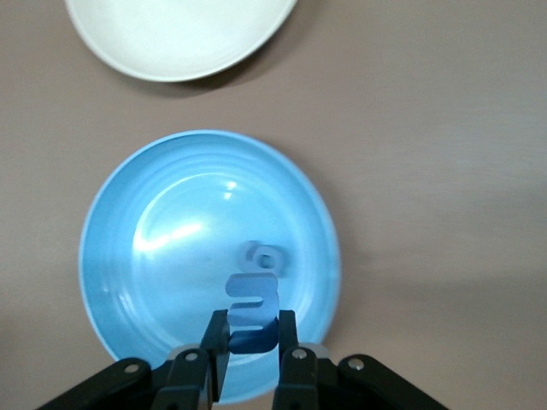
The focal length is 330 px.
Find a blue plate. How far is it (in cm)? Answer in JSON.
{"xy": [172, 219], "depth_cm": 27.7}
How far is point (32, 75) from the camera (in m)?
0.307
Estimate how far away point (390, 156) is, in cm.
25.1
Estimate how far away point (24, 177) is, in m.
0.307
